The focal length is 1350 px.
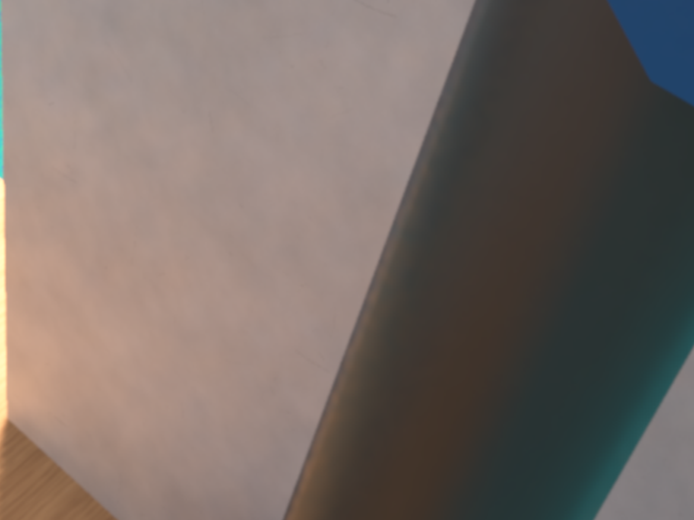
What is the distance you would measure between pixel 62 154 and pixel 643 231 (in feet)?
1.761

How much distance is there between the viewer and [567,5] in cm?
24.5

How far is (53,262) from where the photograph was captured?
2.627 feet

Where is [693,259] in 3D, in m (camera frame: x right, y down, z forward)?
(0.068, 0.000, 0.267)

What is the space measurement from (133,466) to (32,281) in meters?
0.130

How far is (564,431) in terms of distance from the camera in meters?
0.293

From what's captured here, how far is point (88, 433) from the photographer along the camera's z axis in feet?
2.798

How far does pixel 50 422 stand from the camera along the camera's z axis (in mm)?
884

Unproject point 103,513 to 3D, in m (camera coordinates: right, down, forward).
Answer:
(-0.158, 0.164, 0.873)

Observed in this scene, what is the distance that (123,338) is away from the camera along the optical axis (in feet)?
2.555

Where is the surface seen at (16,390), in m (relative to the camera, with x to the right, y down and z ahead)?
(-0.221, 0.087, 0.900)

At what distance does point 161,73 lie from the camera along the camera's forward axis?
658 mm

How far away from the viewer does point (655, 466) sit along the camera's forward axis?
53.6 cm

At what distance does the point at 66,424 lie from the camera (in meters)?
0.869
